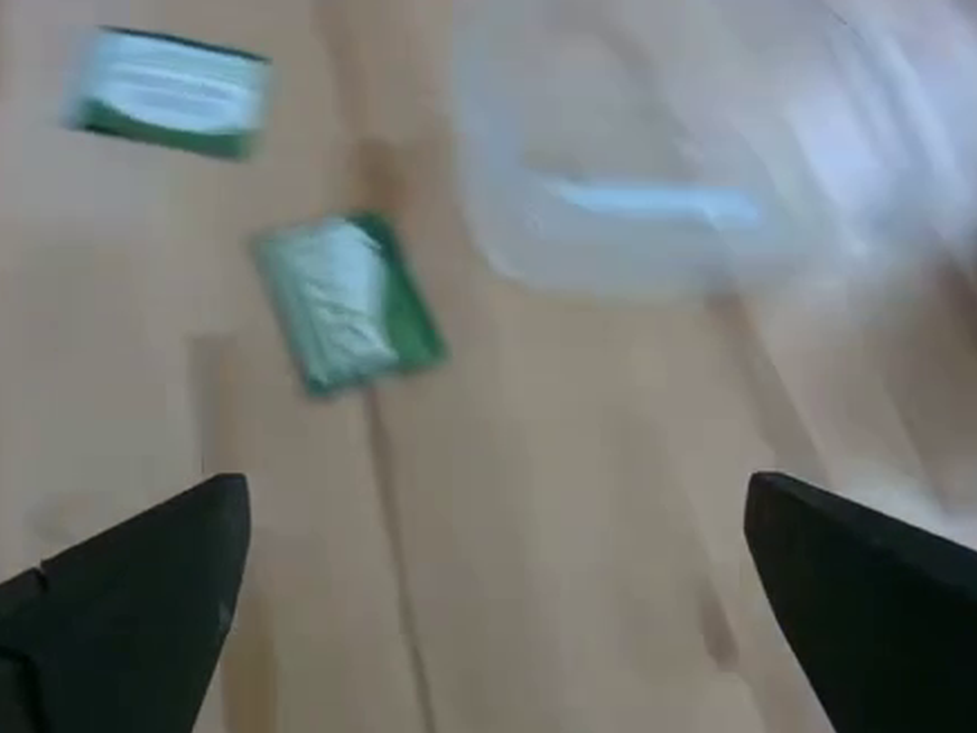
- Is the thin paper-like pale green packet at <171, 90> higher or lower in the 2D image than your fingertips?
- higher
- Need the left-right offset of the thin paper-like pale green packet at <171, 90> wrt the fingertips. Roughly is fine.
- left: 0.09 m
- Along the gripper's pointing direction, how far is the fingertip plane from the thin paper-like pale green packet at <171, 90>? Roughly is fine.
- 0.14 m
